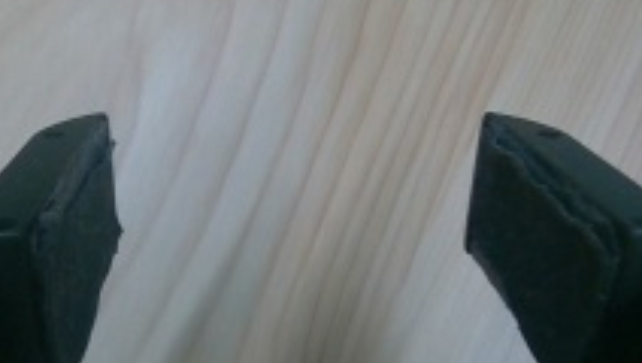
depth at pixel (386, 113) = 15 cm
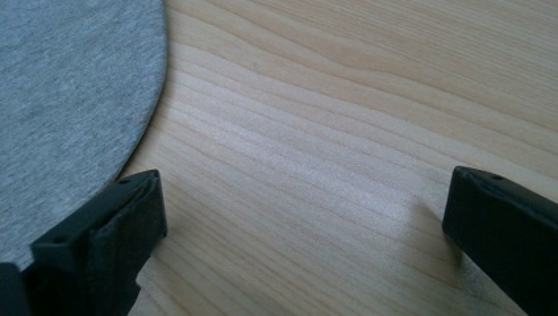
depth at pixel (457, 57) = 13 cm
